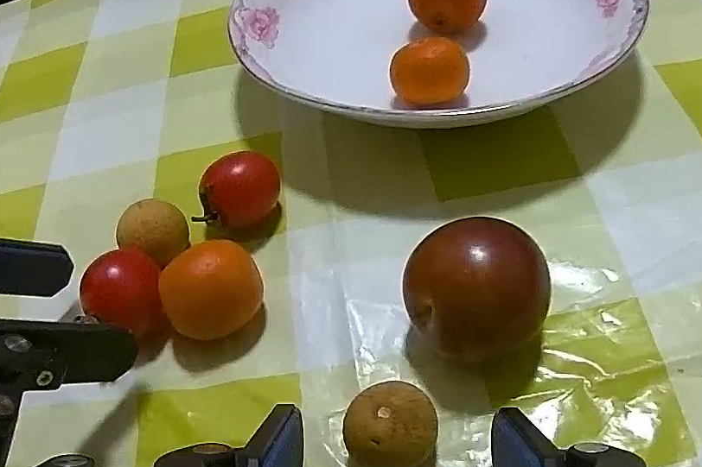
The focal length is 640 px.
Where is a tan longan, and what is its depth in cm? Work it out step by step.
Position in the image: (391, 426)
Opposite edges: (341, 428), (438, 428)
Span in pixels = 438 - 341 = 97 px
True span ≈ 2.5 cm
Depth = focal length * true span / span in pixels = 640 * 2.5 / 97 = 16.5 cm
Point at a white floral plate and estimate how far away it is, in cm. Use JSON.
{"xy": [309, 37], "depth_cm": 28.3}
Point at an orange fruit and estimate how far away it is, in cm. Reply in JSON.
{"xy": [212, 287], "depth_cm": 19.2}
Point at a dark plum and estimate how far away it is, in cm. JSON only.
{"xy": [476, 298], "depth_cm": 16.8}
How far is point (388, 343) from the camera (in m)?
0.199
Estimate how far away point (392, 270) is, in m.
0.215
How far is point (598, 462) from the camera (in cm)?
9.5
